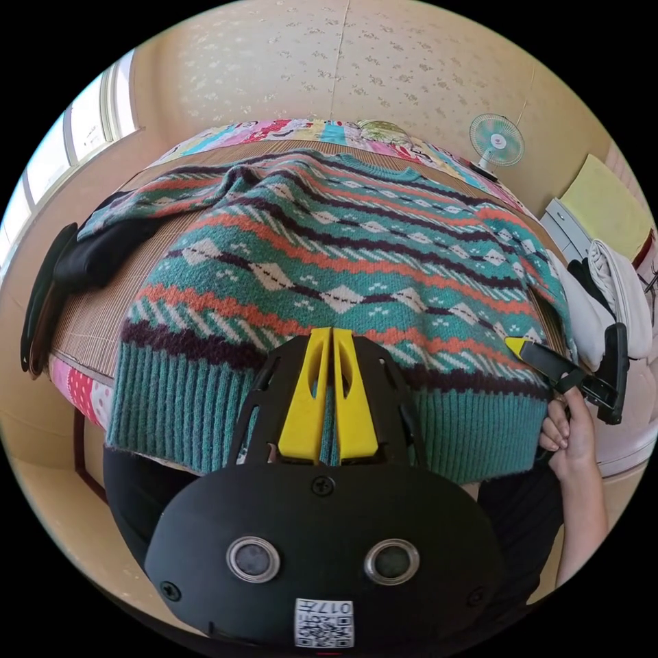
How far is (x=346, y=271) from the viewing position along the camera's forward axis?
250 millimetres

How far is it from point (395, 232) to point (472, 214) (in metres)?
0.25

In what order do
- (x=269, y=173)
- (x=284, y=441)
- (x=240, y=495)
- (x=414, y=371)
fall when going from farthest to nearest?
(x=269, y=173) → (x=414, y=371) → (x=284, y=441) → (x=240, y=495)

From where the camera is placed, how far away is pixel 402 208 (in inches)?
13.74

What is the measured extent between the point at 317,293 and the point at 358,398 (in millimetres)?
172

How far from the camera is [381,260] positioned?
0.852 ft

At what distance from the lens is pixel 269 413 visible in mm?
72

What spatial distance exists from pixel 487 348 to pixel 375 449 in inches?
10.01

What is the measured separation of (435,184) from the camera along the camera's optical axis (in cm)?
38.3

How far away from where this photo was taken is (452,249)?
0.30 m

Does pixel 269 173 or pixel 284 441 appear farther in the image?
pixel 269 173

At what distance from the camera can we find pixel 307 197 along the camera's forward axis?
0.31m

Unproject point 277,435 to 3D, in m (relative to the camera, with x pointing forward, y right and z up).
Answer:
(0.065, -0.020, -0.037)

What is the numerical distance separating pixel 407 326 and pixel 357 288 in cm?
7.7

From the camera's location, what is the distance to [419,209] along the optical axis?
1.161 ft

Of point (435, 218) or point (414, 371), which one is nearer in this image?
point (414, 371)

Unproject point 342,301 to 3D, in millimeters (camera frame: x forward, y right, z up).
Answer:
(226, 12, 41)

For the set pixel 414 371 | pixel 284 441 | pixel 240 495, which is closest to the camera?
pixel 240 495

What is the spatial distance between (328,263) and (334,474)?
0.25 m

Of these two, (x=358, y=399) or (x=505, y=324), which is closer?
(x=358, y=399)

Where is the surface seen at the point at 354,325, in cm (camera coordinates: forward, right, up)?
(21.1, 2.4, 1.2)

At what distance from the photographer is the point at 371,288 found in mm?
236

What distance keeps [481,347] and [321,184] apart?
439 millimetres
